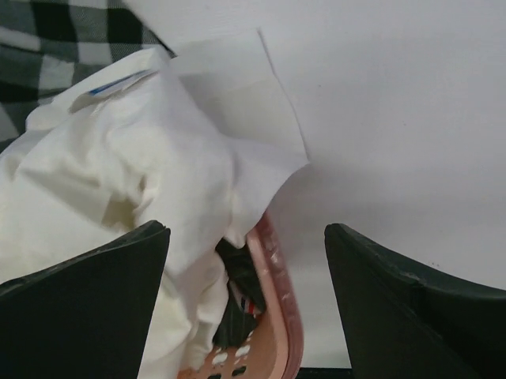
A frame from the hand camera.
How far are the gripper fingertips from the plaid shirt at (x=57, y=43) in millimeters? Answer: 351 millimetres
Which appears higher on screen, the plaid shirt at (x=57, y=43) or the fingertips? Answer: the plaid shirt at (x=57, y=43)
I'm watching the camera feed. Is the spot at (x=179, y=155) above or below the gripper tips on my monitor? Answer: above
